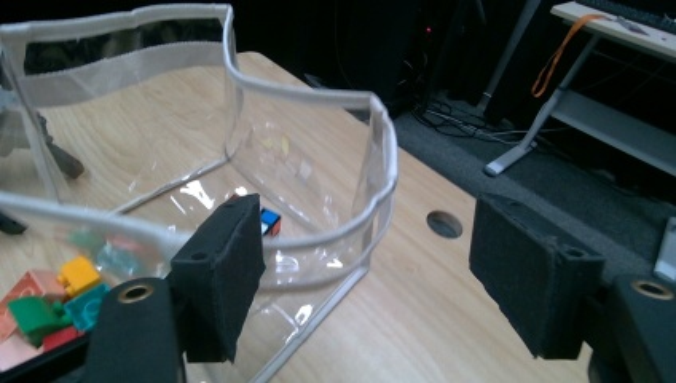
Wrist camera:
pixel 196,318 observed depth (mm) ... 68
Euclidean pixel 196,318–pixel 190,122 (mm) ... 509
farther target (pixel 413,86, pixel 238,168) ... pixel 413,86
pixel 190,122 depth estimate (mm) ... 520
pixel 204,283 camera distance (mm) ... 66
pixel 413,86 distance from pixel 238,168 (mm) ... 1688
estimated depth of pixel 270,288 (mm) ... 345
pixel 479,291 distance to camera (mm) ... 388
